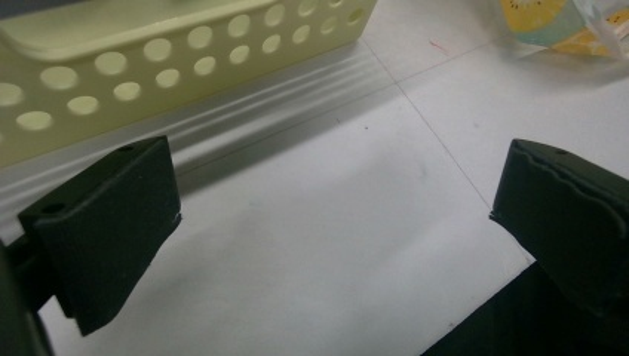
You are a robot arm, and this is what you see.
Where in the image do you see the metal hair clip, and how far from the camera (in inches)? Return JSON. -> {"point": null, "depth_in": null}
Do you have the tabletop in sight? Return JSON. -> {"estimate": true}
